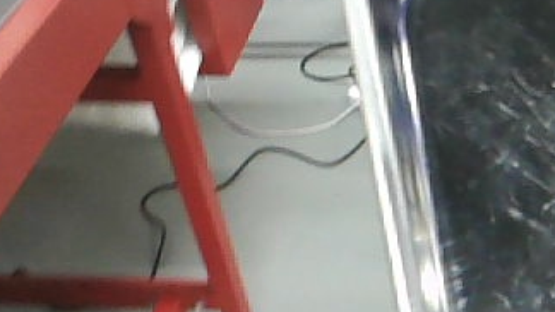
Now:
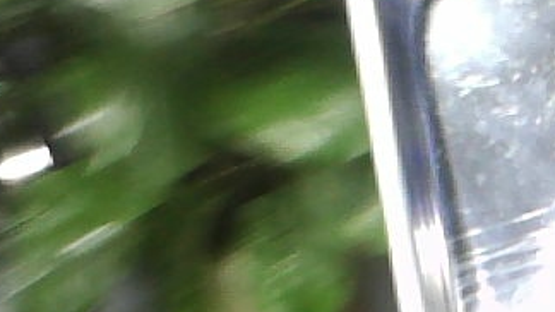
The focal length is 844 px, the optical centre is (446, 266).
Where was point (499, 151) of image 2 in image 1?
[490, 157]
